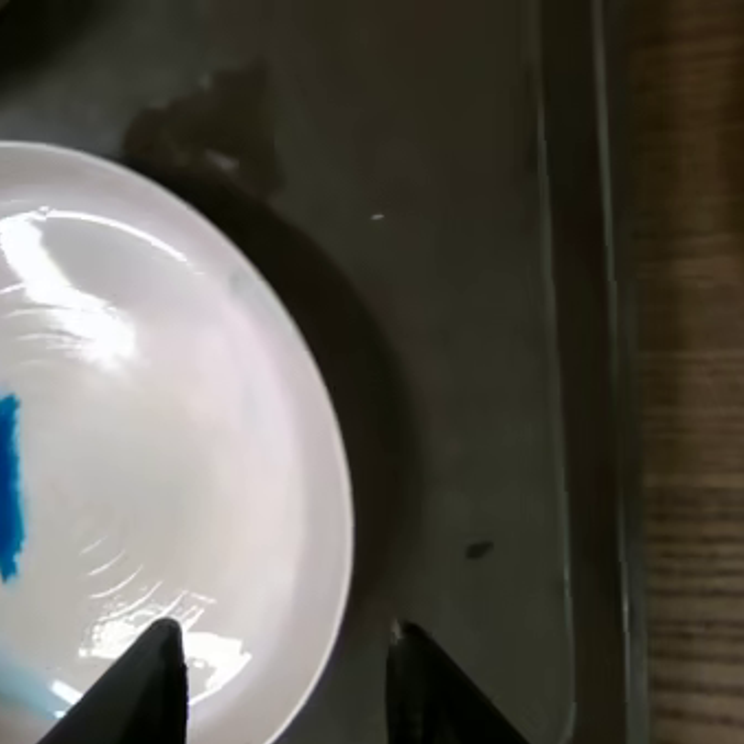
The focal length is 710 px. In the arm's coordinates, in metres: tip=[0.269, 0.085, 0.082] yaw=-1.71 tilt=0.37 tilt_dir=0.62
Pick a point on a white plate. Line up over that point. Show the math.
White plate: pixel (12, 277)
Going straight down, the gripper lands at: (379, 476)
Error right in the image ≈ -0.104 m
Error up in the image ≈ 0.049 m
Image right, in the arm's axes = (cos(yaw), sin(yaw)) = (cos(-1.71), sin(-1.71)) = (-0.139, -0.990)
Image up, in the arm's axes = (-sin(yaw), cos(yaw)) = (0.990, -0.139)
Move = error right · image right + error up · image up = -0.104 · (-0.139, -0.990) + 0.049 · (0.990, -0.139) = (0.063, 0.096) m
Target = tip + move = (0.269, 0.085) + (0.063, 0.096) = (0.332, 0.181) m
Distance to move = √(0.063² + 0.096²) = 0.115 m
Already lined up (within 0.02 m)? 0.115 ≥ 0.02, so no
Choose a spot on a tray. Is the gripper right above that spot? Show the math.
Tray: pixel (376, 130)
Going straight down, the gripper lands at: (379, 476)
Error right in the image ≈ -0.003 m
Error up in the image ≈ 0.084 m
Image right, in the arm's axes = (cos(yaw), sin(yaw)) = (cos(-1.71), sin(-1.71)) = (-0.139, -0.990)
Image up, in the arm's axes = (-sin(yaw), cos(yaw)) = (0.990, -0.139)
Move = error right · image right + error up · image up = -0.003 · (-0.139, -0.990) + 0.084 · (0.990, -0.139) = (0.084, -0.009) m
Target = tip + move = (0.269, 0.085) + (0.084, -0.009) = (0.353, 0.076) m
Distance to move = √(0.084² + (-0.009)²) = 0.084 m
Lined up (within 0.02 m)? 0.084 ≥ 0.02, so no
